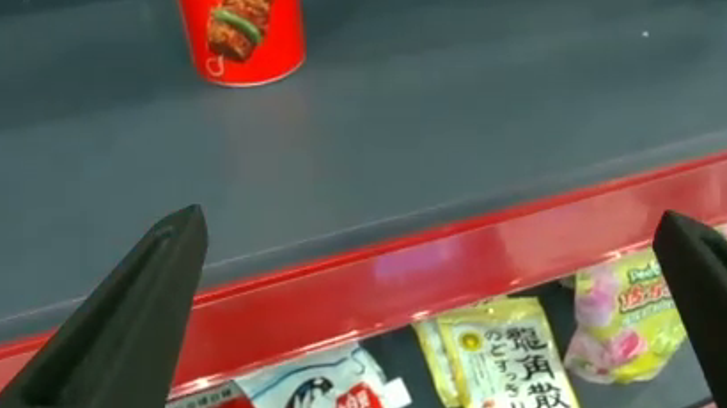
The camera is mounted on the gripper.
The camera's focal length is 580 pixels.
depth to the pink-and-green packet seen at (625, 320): 23in
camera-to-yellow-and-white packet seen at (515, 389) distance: 24in
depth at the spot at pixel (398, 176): 11in
